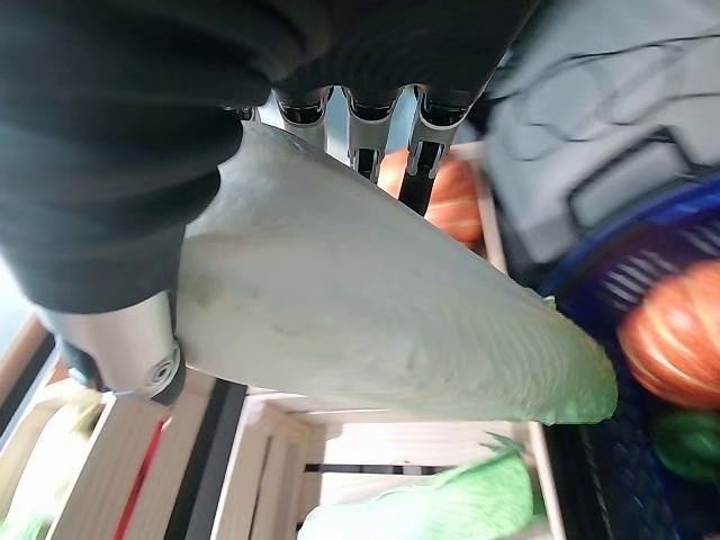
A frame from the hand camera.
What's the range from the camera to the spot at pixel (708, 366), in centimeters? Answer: 35.5 centimeters
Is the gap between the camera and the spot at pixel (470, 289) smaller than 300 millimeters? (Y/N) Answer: Y
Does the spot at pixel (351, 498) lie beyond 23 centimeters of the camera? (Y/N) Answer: Y
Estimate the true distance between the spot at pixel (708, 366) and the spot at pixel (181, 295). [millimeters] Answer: 494 millimeters
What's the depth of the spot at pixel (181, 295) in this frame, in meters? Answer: 0.087 meters
